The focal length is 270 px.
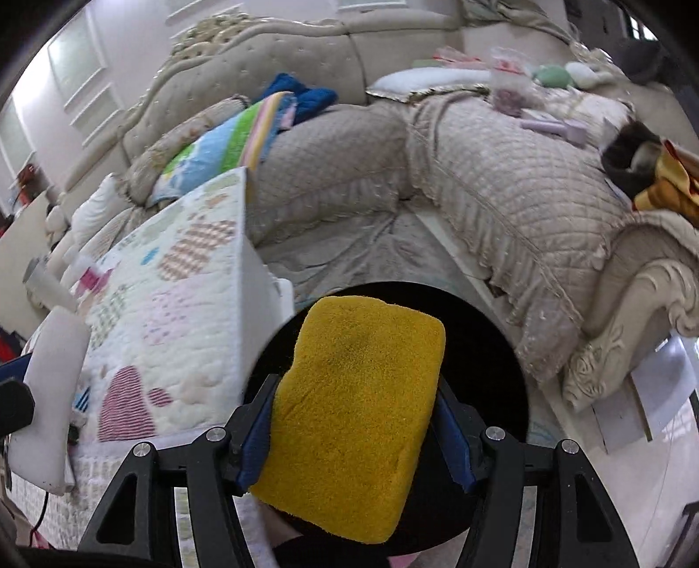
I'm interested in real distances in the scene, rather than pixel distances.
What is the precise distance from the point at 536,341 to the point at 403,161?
811mm

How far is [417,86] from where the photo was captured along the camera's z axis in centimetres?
93.4

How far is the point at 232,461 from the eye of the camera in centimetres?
6.0

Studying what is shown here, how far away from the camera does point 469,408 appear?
8.1 centimetres

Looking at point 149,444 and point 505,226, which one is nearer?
point 149,444

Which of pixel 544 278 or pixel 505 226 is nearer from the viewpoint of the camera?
pixel 544 278

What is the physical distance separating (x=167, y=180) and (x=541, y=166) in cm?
118.8

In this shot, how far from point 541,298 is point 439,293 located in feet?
1.34

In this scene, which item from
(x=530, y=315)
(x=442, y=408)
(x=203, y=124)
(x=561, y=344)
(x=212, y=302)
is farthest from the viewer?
(x=203, y=124)

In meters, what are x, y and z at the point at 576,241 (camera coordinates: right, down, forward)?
(0.407, -0.090, 0.359)

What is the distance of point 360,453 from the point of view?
7.8 cm

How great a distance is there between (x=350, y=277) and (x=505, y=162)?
1.951 ft

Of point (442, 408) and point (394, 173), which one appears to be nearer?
point (442, 408)

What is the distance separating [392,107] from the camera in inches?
42.08

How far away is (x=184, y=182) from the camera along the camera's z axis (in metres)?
0.83

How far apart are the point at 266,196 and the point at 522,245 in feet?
2.83

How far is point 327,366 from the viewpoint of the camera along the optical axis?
0.323 feet

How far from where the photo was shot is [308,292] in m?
0.90

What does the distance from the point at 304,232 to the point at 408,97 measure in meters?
0.75

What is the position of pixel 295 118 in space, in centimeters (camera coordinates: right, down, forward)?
(-22.8, -71.0, 98.6)

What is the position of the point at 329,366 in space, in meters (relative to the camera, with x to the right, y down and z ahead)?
(-0.007, 0.031, 0.098)

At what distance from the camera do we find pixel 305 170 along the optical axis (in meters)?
0.94

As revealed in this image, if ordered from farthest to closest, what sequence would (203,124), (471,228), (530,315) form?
(203,124)
(471,228)
(530,315)
